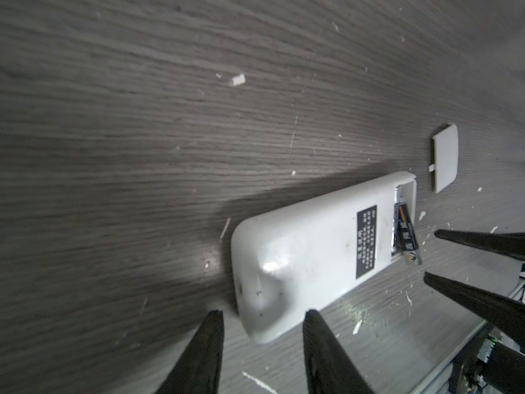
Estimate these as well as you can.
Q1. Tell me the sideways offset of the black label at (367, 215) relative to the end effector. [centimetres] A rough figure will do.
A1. 6 to the right

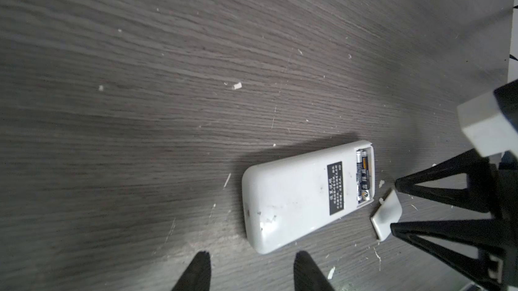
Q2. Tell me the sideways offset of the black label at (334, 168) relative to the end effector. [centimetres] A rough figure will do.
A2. 7 to the right

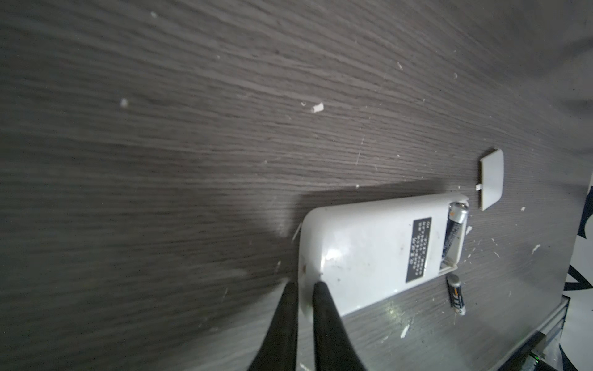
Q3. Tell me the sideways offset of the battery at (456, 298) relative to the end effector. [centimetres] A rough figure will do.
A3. 14 to the right

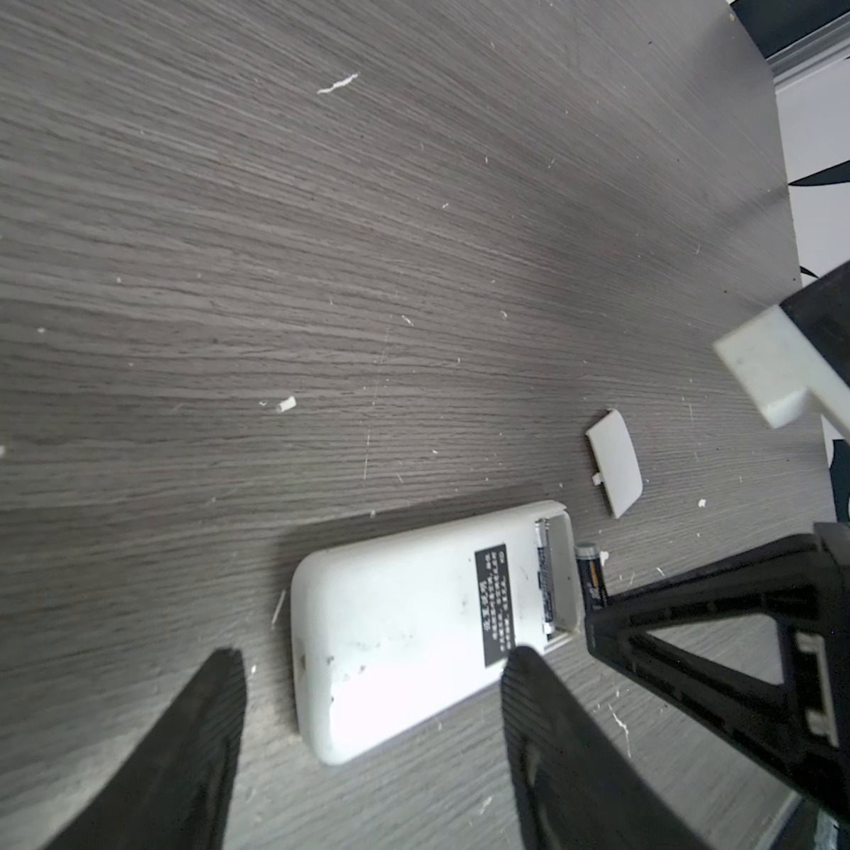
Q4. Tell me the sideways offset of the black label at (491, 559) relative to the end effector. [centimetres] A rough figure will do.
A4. 5 to the right

